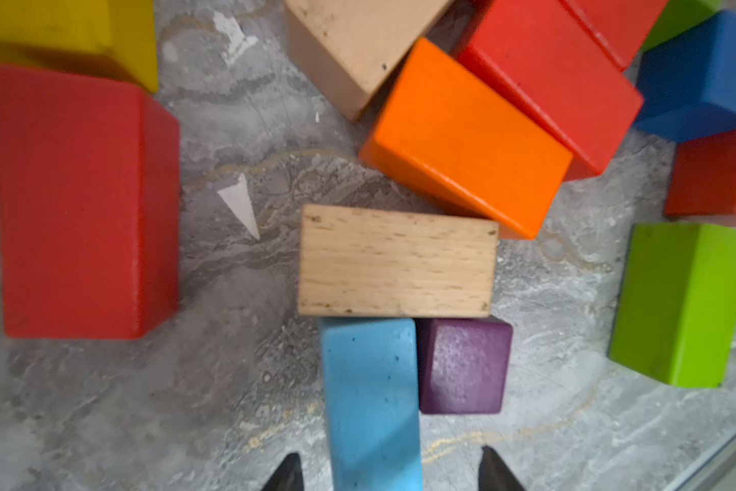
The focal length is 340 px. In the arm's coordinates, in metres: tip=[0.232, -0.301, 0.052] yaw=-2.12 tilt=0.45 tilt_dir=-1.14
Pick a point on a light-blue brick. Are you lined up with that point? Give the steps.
Light-blue brick: pixel (370, 412)
Spot straight below the gripper: (383, 445)
Offset right in the picture ≈ -0.004 m
Offset up in the picture ≈ 0.010 m
Picture right, in the arm's axes = (cos(yaw), sin(yaw)) = (cos(-2.12), sin(-2.12)) = (-0.522, -0.853)
Picture up, in the arm's axes = (-sin(yaw), cos(yaw)) = (0.853, -0.522)
Move = offset right × picture right + offset up × picture up = -0.004 × (-0.522, -0.853) + 0.010 × (0.853, -0.522) = (0.011, -0.002) m
New position = tip + move = (0.232, -0.301) + (0.011, -0.002) = (0.243, -0.303) m
Length of the move = √(0.011² + (-0.002)²) = 0.011 m
Lined up (within 0.02 m)? 0.011 < 0.02, so yes
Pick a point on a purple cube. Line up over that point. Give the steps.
Purple cube: pixel (462, 365)
Spot straight below the gripper: (383, 445)
Offset right in the picture ≈ 0.026 m
Offset up in the picture ≈ 0.021 m
Picture right, in the arm's axes = (cos(yaw), sin(yaw)) = (cos(-2.12), sin(-2.12)) = (-0.522, -0.853)
Picture up, in the arm's axes = (-sin(yaw), cos(yaw)) = (0.853, -0.522)
Move = offset right × picture right + offset up × picture up = 0.026 × (-0.522, -0.853) + 0.021 × (0.853, -0.522) = (0.004, -0.033) m
New position = tip + move = (0.232, -0.301) + (0.004, -0.033) = (0.236, -0.334) m
Length of the move = √(0.004² + (-0.033)²) = 0.033 m
Lined up before the move (within 0.02 m)? 0.033 ≥ 0.02, so no
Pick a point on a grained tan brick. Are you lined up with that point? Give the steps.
Grained tan brick: pixel (398, 262)
Spot straight below the gripper: (383, 445)
Offset right in the picture ≈ 0.004 m
Offset up in the picture ≈ 0.053 m
Picture right, in the arm's axes = (cos(yaw), sin(yaw)) = (cos(-2.12), sin(-2.12)) = (-0.522, -0.853)
Picture up, in the arm's axes = (-sin(yaw), cos(yaw)) = (0.853, -0.522)
Move = offset right × picture right + offset up × picture up = 0.004 × (-0.522, -0.853) + 0.053 × (0.853, -0.522) = (0.043, -0.031) m
New position = tip + move = (0.232, -0.301) + (0.043, -0.031) = (0.275, -0.332) m
Length of the move = √(0.043² + (-0.031)²) = 0.053 m
Lined up (within 0.02 m)? 0.053 ≥ 0.02, so no
